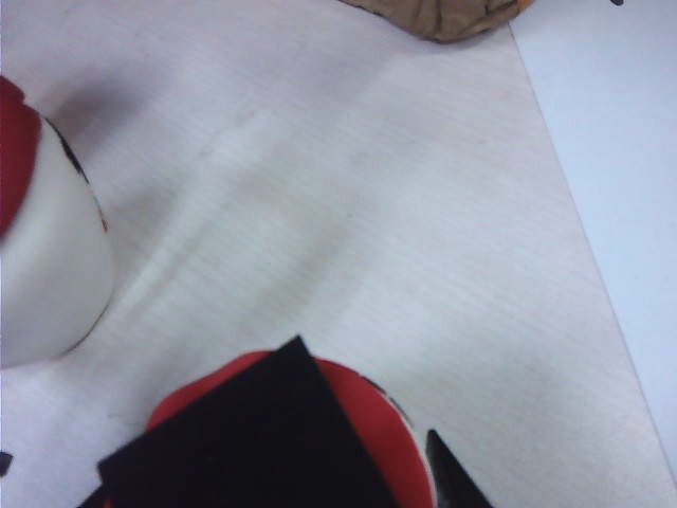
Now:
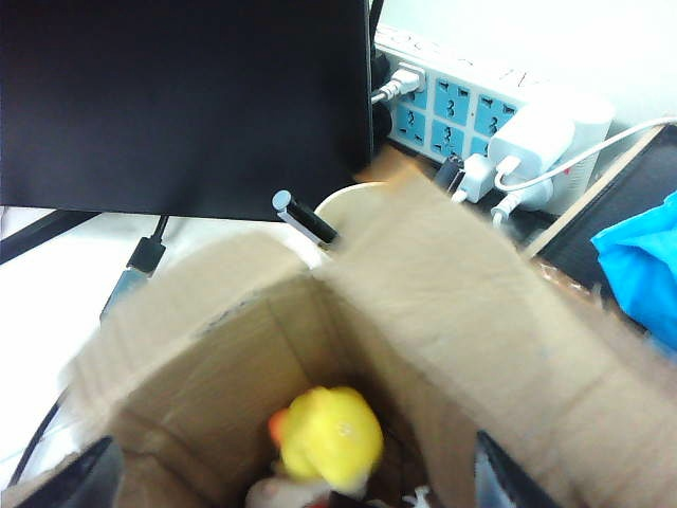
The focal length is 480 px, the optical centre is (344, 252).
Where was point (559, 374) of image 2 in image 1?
out of view
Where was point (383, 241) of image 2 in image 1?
out of view
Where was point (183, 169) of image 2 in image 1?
out of view
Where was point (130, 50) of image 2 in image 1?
out of view
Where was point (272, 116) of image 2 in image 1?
out of view
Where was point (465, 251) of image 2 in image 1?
out of view
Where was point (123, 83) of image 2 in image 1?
out of view
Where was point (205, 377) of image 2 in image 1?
out of view
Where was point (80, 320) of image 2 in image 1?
out of view
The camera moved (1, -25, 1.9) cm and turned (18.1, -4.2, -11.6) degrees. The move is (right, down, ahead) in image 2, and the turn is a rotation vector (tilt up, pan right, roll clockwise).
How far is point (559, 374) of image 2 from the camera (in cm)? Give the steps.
Same point in image 1: out of view, so can't triangulate
Estimated depth ≈ 14.8 cm
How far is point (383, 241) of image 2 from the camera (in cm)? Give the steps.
Same point in image 1: out of view, so can't triangulate
Estimated depth ≈ 19.4 cm
